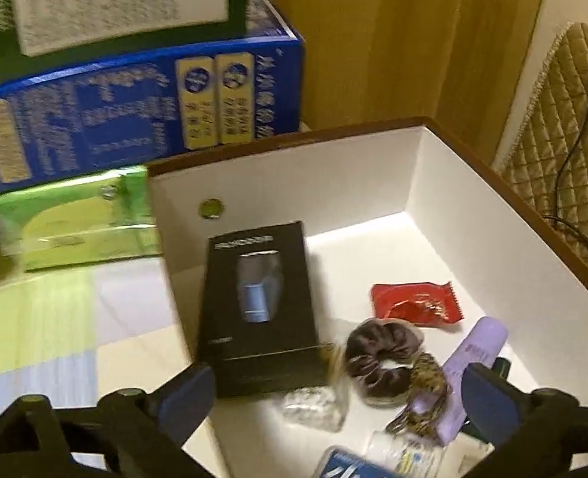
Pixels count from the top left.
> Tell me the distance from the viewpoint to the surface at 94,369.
approx. 31.7 centimeters
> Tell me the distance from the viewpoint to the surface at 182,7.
approx. 27.4 centimeters
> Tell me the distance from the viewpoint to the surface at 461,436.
approx. 26.1 centimeters
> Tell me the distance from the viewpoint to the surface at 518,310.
approx. 29.8 centimeters
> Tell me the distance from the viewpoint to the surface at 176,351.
approx. 33.3 centimeters
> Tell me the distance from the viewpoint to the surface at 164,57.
approx. 28.8 centimeters
